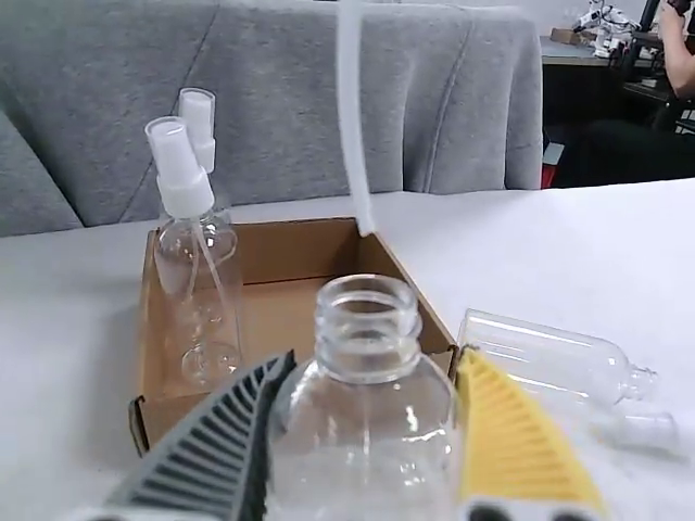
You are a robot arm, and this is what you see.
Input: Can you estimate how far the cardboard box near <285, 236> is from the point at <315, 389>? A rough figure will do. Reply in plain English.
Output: Straight-line distance, the point at <315, 389> to the cardboard box near <285, 236>: 233 millimetres.
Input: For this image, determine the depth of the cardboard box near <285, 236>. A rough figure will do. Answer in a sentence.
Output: From where the picture was taken, the cardboard box near <285, 236> is about 352 millimetres away.
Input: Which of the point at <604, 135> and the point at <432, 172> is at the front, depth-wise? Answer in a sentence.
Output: Between the point at <604, 135> and the point at <432, 172>, the one that comes first in depth is the point at <432, 172>.
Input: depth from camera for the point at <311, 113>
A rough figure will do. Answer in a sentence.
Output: Along the camera's viewing axis, the point at <311, 113> is 432 millimetres out.
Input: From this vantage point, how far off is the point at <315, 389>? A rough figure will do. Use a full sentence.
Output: The distance between the camera and the point at <315, 389> comes out to 127 millimetres.
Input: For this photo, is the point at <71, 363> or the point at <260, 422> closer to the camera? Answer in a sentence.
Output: Between the point at <71, 363> and the point at <260, 422>, the one that comes first in depth is the point at <260, 422>.
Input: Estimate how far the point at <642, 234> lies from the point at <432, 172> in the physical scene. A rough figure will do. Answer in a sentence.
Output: Measured point to point, the point at <432, 172> and the point at <642, 234> are 204 millimetres apart.
